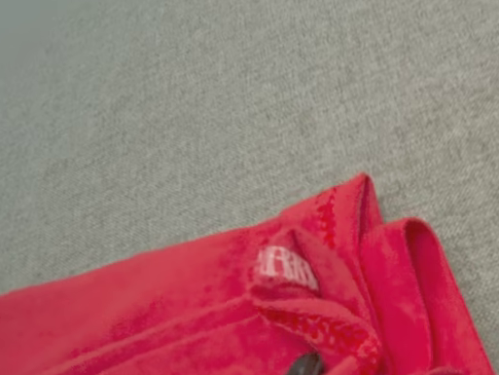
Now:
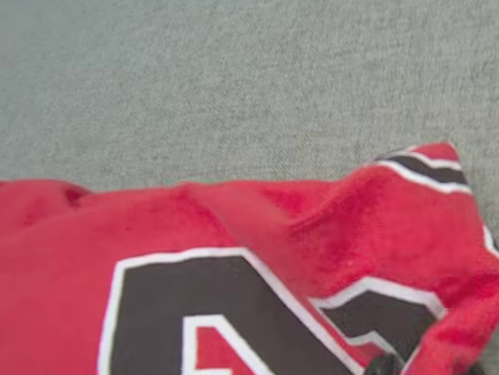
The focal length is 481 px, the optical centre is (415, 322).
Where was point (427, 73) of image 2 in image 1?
[22, 186]
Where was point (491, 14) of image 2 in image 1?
[62, 134]
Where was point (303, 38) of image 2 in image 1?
out of view
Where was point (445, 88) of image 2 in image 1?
[31, 192]
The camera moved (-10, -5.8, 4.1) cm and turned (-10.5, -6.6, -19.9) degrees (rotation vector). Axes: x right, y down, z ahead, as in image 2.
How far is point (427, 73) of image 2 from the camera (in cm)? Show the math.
Match in image 1: (22, 186)
Lens distortion: too large to triangulate
Estimated depth ≈ 13.5 cm
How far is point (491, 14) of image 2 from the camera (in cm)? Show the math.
Match in image 1: (62, 134)
Lens distortion: too large to triangulate
Estimated depth ≈ 13.6 cm
